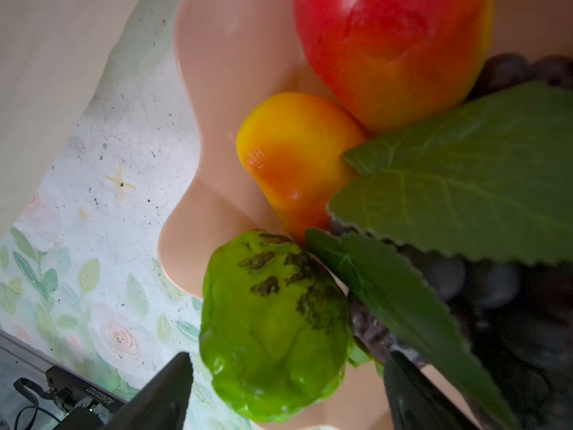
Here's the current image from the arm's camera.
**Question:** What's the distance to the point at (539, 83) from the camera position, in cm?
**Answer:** The depth is 7.0cm.

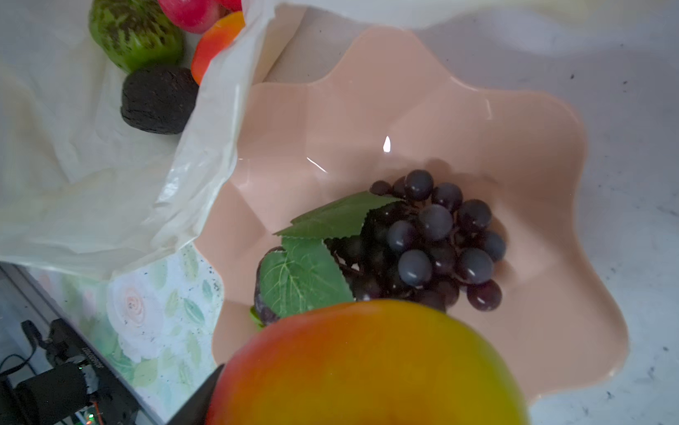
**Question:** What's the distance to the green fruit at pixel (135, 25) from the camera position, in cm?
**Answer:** The depth is 24.7cm.

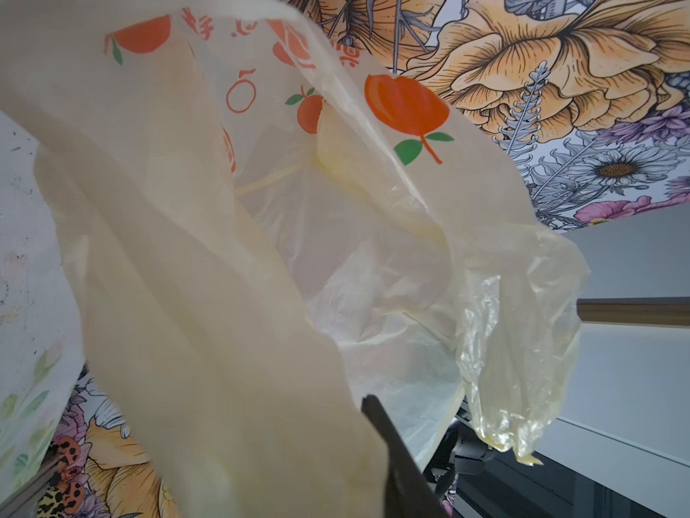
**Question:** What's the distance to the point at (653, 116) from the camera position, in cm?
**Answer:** The depth is 43.2cm.

